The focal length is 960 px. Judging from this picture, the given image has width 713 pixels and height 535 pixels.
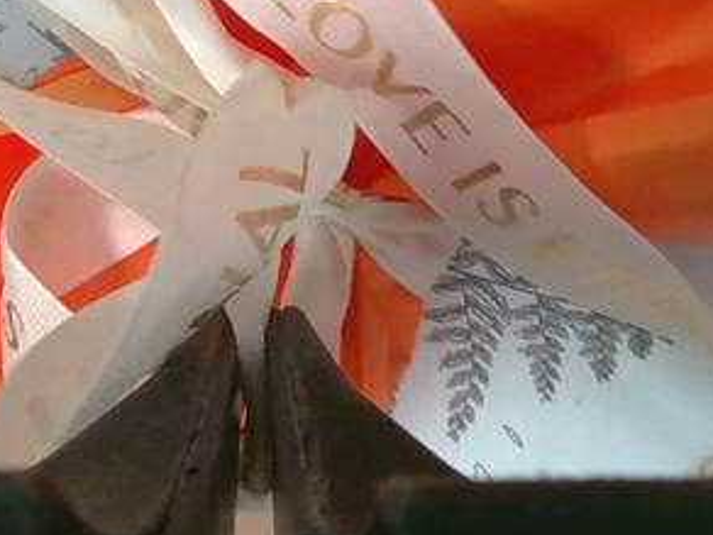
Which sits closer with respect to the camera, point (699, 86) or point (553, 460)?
point (699, 86)

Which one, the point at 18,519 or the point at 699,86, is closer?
the point at 18,519

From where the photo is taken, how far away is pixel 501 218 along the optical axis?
0.148 metres

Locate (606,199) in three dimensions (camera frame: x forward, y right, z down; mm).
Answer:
(152, 38, -11)

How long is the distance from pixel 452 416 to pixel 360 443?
0.116m

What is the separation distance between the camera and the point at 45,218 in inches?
6.06

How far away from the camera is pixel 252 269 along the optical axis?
132 millimetres

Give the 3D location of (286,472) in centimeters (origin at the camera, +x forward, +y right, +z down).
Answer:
(10.0, -0.7, 2.1)

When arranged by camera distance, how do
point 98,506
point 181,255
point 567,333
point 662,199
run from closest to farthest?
point 98,506 < point 181,255 < point 662,199 < point 567,333

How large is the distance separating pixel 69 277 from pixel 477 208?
0.065 metres

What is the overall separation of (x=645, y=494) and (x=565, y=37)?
11.1 centimetres

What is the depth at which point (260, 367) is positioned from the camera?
0.428ft

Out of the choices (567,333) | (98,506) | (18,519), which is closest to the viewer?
(18,519)

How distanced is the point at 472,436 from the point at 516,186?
7.8 centimetres

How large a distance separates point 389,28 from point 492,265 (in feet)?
0.253

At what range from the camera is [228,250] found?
130 millimetres

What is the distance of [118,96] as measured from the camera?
164 millimetres

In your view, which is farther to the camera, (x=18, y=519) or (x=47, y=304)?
(x=47, y=304)

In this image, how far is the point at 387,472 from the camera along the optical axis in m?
0.085

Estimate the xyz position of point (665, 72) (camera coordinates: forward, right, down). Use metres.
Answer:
(0.137, 0.043, -0.027)

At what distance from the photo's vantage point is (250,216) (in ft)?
0.434

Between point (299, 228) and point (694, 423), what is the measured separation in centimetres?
9.0

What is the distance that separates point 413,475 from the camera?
0.277 ft
